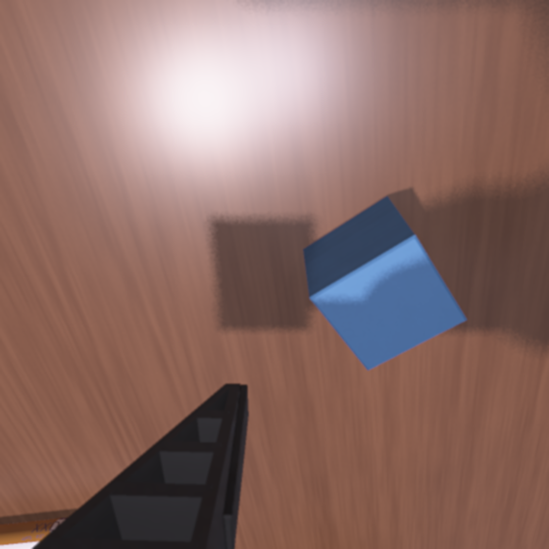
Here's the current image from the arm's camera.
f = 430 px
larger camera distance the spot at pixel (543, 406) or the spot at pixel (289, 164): the spot at pixel (543, 406)
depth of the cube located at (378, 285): 9.5 centimetres
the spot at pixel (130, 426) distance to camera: 15.5 centimetres
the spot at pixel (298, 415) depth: 15.2 centimetres
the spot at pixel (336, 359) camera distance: 14.0 centimetres
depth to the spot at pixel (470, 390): 14.6 centimetres
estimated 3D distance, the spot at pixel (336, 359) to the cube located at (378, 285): 5.1 centimetres
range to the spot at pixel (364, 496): 17.4 centimetres
